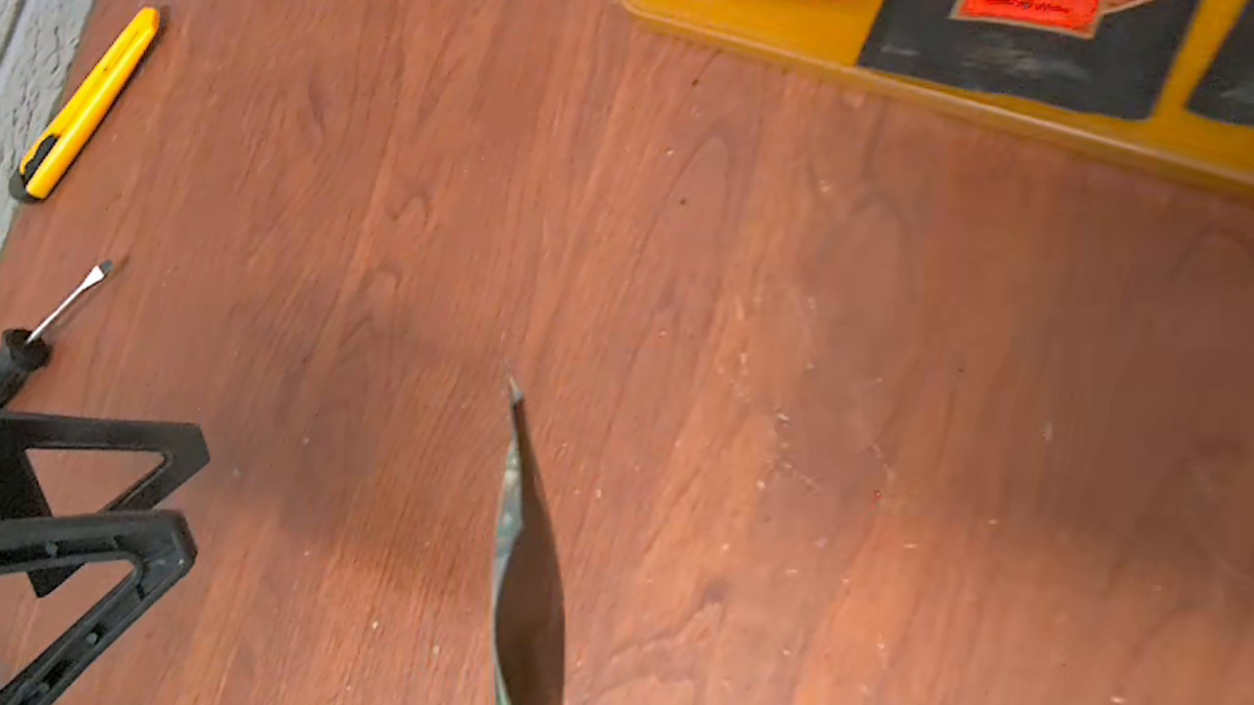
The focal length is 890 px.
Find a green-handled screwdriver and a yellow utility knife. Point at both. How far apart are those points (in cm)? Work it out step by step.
Green-handled screwdriver: at (11, 365), depth ≈ 53.6 cm
Yellow utility knife: at (54, 152), depth ≈ 57.1 cm
Offset across the image ≈ 12.8 cm
Depth offset = 57.1 - 53.6 = 3.5 cm
Total distance = sqrt(offset across the image^2 + depth offset^2) = sqrt(12.8^2 + 3.5^2) = 13.3 cm
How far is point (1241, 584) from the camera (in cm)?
20.7
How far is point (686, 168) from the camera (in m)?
0.316
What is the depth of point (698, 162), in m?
0.314
